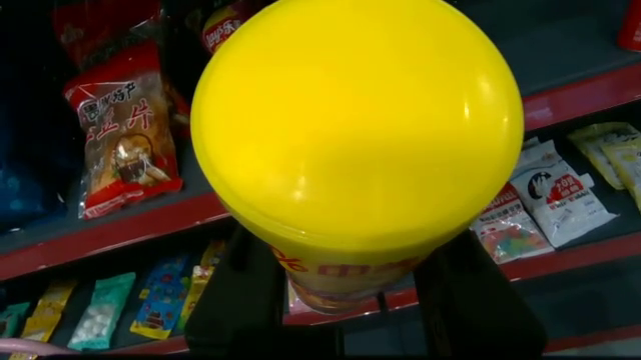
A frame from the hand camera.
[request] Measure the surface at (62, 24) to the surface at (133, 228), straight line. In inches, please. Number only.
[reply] 16.0
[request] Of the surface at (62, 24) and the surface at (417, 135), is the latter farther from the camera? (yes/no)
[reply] no
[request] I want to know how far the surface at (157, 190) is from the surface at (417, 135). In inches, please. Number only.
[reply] 19.4
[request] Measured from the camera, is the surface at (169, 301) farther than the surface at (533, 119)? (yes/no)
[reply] yes
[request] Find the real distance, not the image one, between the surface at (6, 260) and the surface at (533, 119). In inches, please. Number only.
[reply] 30.6
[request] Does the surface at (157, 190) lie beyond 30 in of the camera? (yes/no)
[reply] no
